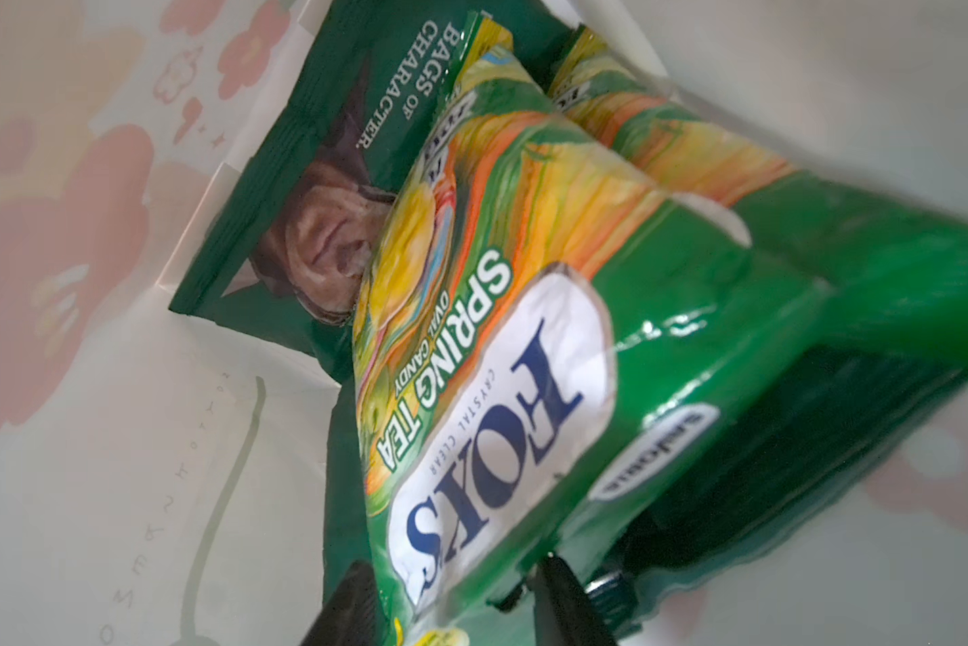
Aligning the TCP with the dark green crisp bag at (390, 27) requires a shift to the left.
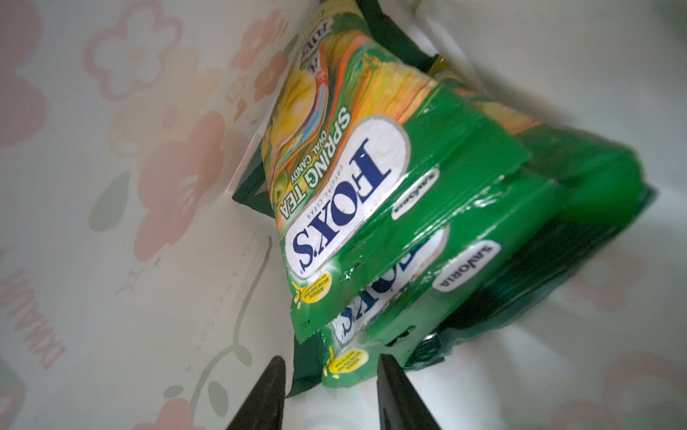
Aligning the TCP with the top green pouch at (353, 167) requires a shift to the right.
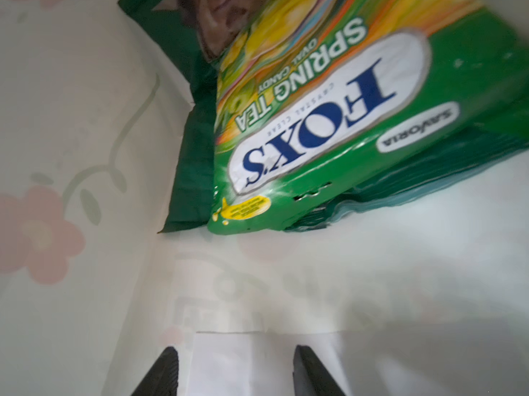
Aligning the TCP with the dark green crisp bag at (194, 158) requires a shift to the left.
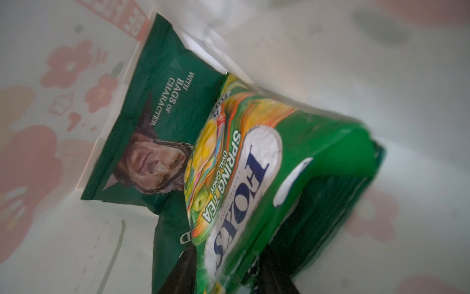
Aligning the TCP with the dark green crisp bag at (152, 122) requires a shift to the left.
